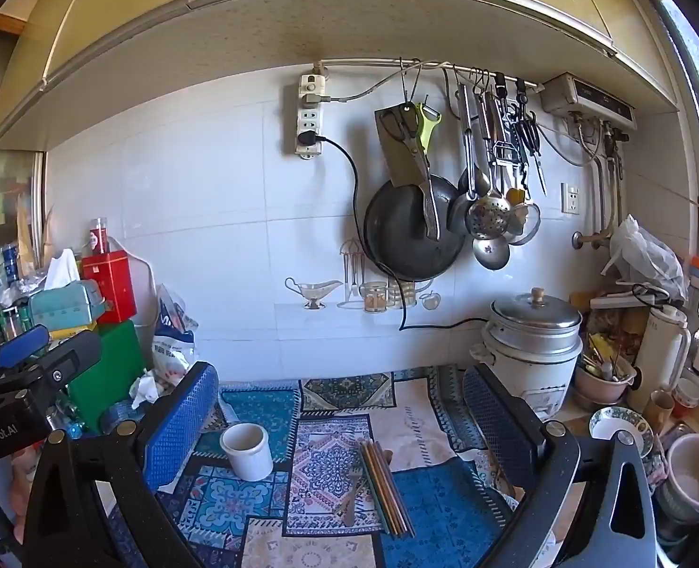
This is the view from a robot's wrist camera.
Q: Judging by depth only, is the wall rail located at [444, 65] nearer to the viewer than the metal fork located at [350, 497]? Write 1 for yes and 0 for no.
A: 0
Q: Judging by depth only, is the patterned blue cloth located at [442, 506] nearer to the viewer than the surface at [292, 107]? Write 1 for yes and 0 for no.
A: 1
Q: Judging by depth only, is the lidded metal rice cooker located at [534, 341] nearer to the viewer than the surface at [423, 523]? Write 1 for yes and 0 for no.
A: 0
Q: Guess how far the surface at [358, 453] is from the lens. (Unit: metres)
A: The surface at [358, 453] sits about 0.530 m away.
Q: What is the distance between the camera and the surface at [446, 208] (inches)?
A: The surface at [446, 208] sits about 22.1 in away.
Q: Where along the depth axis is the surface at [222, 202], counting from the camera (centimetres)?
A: Roughly 61.8 cm.
